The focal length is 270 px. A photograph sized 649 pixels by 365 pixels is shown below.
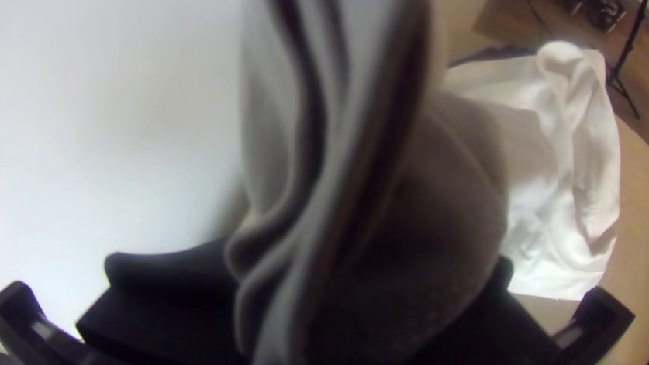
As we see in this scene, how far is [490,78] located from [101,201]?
0.69 m

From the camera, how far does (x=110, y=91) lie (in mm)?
328

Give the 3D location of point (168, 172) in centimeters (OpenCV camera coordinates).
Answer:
(-33.7, -1.4, 50.8)

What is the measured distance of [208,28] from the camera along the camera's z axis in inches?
14.81

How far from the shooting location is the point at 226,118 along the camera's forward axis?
1.714ft

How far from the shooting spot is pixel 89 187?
0.40m

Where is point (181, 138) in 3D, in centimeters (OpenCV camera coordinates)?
(-29.0, -8.4, 48.2)

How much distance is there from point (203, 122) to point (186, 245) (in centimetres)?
39.2

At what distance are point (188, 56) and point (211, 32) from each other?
0.06 metres

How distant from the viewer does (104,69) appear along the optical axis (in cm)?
29.8

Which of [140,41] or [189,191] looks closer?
[140,41]

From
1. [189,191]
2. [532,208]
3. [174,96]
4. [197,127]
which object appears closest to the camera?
[532,208]

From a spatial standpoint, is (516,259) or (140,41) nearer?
(516,259)

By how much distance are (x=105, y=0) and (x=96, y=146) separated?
0.27 metres

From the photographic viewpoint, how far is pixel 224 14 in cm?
37.6

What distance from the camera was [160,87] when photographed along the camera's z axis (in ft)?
1.27

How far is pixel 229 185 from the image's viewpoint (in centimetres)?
64.5

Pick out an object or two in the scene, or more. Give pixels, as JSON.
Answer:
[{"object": "table", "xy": [647, 207]}, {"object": "thin black stand", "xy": [633, 36]}]
